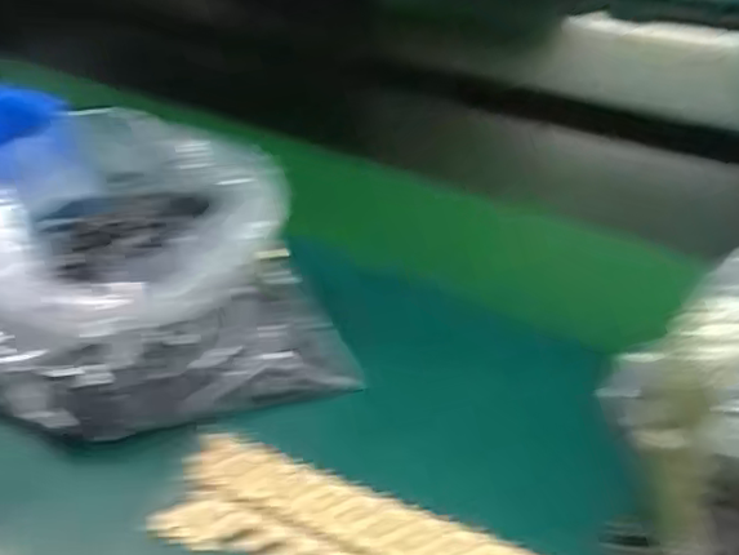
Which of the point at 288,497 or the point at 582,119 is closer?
the point at 288,497

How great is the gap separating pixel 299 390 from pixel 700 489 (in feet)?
0.690

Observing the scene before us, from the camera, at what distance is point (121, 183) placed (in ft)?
1.621

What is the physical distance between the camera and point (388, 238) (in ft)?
1.959

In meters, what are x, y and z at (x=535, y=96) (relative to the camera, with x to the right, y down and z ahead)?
(0.158, -0.173, 0.737)

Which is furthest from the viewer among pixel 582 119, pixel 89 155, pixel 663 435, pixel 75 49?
pixel 75 49

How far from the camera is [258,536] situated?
37.5cm

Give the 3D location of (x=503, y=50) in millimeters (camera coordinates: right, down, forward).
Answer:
(187, -317, 1080)

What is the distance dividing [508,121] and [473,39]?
425 mm

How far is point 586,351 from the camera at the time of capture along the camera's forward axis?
48.9cm

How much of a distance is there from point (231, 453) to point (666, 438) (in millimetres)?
221

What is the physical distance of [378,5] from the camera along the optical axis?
3.341 feet

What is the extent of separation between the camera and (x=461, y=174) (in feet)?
2.340

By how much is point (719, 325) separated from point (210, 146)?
11.79 inches

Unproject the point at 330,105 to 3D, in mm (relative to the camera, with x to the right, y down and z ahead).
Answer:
(-51, -226, 997)

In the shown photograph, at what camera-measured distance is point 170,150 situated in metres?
0.482

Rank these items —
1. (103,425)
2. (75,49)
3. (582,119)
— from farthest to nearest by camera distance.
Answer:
(75,49) → (582,119) → (103,425)

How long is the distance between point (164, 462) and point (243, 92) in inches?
25.96

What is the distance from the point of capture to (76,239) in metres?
0.470

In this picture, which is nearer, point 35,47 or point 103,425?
point 103,425

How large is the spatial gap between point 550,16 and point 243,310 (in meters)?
0.787

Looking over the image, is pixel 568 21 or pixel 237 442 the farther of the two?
pixel 568 21

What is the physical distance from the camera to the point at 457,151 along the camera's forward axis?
2.341 ft
